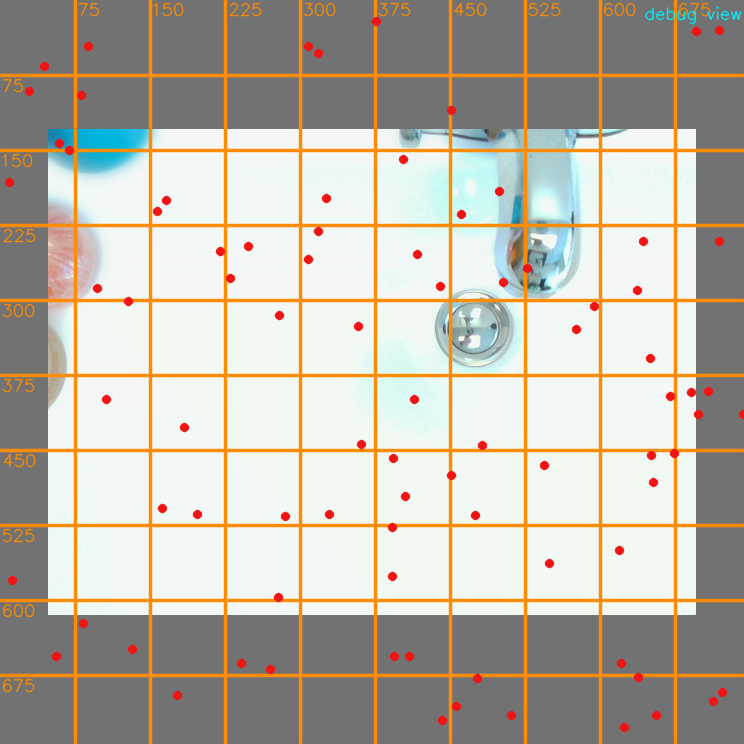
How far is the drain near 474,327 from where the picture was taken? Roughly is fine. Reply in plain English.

Around 498 mm.

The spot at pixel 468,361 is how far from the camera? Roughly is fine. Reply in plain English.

The depth is 499 mm.

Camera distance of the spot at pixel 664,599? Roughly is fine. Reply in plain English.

That's 488 mm.

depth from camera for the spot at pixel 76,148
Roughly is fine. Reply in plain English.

Approximately 523 mm.

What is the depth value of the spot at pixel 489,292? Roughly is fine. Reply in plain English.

Looks like 508 mm.

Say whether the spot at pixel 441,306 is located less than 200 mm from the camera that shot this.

No.

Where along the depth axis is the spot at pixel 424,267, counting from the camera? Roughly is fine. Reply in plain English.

Its depth is about 512 mm.

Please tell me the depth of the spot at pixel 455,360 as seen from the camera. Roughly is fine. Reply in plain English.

The camera is 502 mm from the spot at pixel 455,360.

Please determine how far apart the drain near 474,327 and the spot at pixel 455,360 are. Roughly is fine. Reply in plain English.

Approximately 31 mm.

